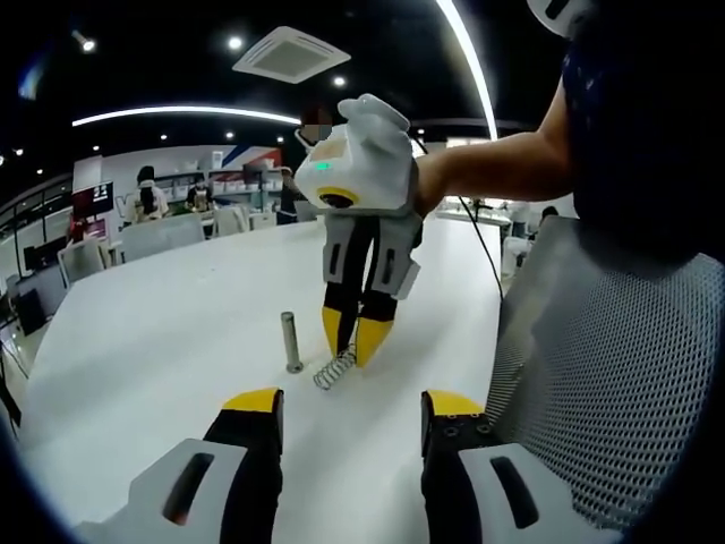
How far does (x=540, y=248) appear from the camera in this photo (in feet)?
0.932

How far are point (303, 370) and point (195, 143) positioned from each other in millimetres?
5183

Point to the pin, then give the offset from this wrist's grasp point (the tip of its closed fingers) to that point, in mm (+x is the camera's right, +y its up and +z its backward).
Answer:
(292, 341), offset (-60, 6, -81)

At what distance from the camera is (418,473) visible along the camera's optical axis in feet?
0.366

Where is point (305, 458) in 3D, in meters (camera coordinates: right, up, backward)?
(-0.035, -0.117, -0.123)

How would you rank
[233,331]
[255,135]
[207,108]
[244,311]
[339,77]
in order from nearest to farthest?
[233,331], [244,311], [207,108], [339,77], [255,135]

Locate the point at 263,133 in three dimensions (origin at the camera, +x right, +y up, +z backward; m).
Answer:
(-2.039, 3.157, -4.138)

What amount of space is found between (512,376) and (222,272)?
58.3 cm

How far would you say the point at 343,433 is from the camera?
145mm

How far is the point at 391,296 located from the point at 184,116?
17.108 feet

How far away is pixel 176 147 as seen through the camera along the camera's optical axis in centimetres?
306.0

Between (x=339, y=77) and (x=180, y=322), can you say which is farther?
(x=339, y=77)

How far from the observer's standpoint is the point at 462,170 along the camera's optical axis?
210 mm

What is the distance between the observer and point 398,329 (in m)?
0.284

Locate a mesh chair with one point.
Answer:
[602, 374]

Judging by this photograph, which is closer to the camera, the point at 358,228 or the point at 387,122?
the point at 387,122

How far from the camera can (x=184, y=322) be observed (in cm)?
27.7

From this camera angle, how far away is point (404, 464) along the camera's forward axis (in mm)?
119

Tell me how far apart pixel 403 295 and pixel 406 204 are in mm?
68

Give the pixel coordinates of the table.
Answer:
[137,374]

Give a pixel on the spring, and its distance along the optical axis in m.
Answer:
(332,367), 0.201 m
